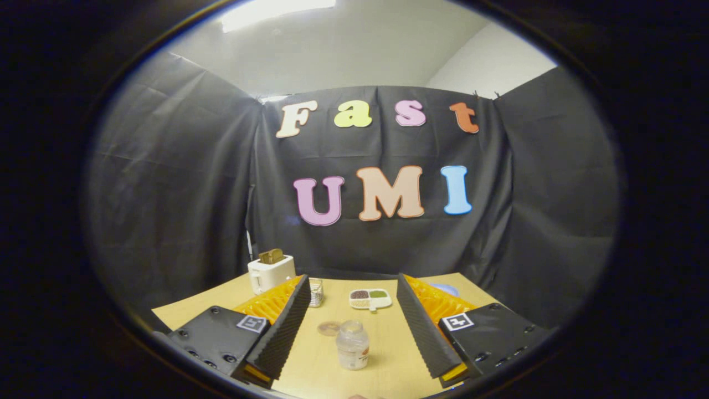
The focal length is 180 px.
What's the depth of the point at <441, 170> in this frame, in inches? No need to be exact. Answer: About 35 inches
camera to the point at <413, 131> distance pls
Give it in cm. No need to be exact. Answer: About 93 centimetres
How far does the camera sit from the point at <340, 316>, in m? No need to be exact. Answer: About 0.47 metres
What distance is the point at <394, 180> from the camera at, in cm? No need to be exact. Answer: About 92 centimetres
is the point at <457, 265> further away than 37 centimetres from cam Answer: Yes
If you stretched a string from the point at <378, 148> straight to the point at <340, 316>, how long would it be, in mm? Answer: About 911 millimetres
